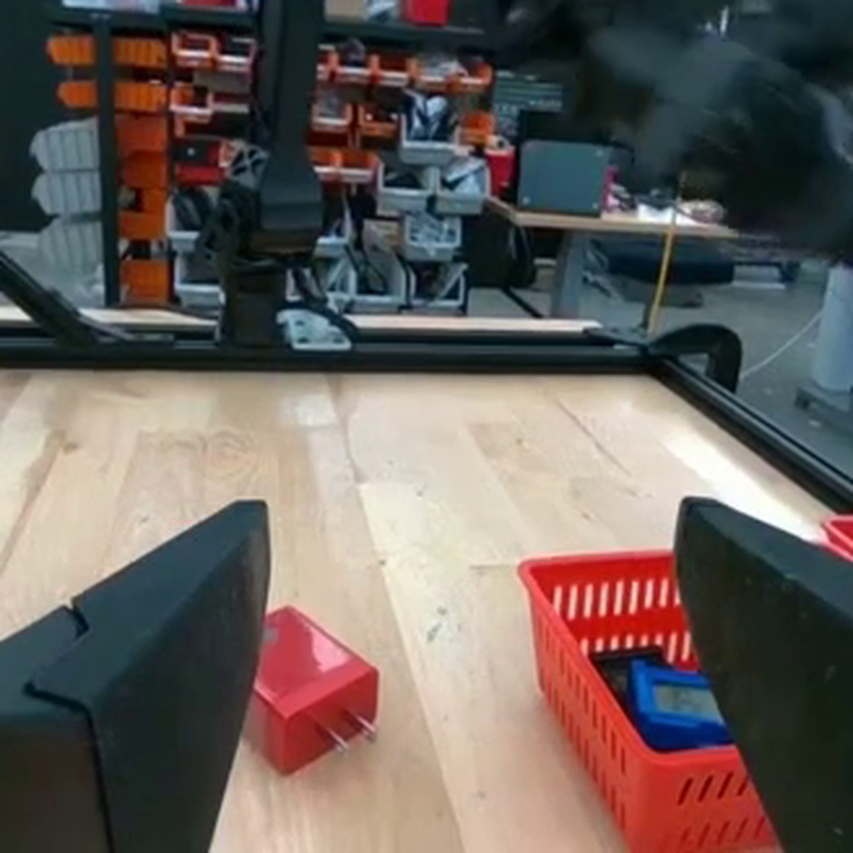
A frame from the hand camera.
Input: would 120 mm of forward travel leave the gripper short of the red charger block near (313, 708)
Write 1 for yes and 0 for no.
Output: 1
Input: Across and up/down, how far is the red charger block near (313, 708) from where the TCP is pointing, in millimetres? No need to be exact. Reply in plain English.
Output: Move 39 mm to the left and 162 mm down.
